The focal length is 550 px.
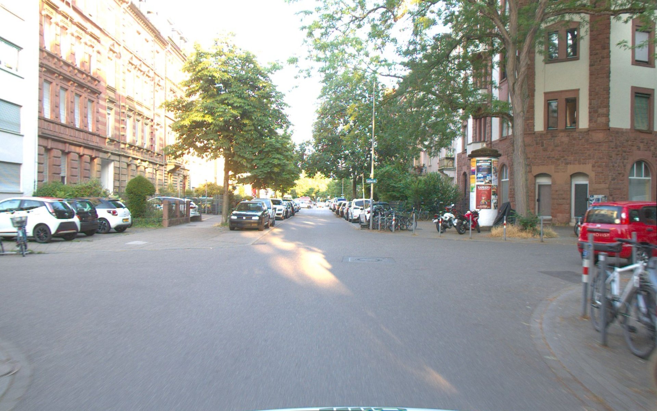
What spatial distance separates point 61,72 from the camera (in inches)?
1231

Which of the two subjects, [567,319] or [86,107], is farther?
[86,107]

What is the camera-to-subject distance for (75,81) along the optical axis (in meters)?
33.0

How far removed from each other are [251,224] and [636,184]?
2266 cm

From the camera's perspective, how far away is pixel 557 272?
11944 millimetres

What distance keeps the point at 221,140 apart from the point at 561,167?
19.5 meters

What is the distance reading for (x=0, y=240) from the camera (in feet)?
50.1

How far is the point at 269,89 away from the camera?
29.4 meters

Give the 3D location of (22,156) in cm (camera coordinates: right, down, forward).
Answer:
(-1559, -220, 2763)

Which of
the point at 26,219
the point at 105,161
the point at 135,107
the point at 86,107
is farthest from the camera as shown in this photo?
the point at 135,107

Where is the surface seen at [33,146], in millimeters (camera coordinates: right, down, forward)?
(-15578, -2757, 28616)

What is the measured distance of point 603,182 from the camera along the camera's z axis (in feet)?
102

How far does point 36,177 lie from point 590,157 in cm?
3031

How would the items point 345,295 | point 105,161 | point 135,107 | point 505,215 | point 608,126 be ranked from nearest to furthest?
1. point 345,295
2. point 505,215
3. point 608,126
4. point 105,161
5. point 135,107

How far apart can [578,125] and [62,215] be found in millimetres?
27079

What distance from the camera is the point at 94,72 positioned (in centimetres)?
3671

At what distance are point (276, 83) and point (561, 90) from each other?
1659 cm

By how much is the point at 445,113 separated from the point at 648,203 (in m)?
18.5

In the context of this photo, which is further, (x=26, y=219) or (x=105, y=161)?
(x=105, y=161)

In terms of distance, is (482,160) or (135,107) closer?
(482,160)

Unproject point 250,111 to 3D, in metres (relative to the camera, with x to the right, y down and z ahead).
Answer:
(-4.48, -4.67, 29.71)

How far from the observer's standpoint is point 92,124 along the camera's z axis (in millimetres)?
36640

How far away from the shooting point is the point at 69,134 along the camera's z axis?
3282cm
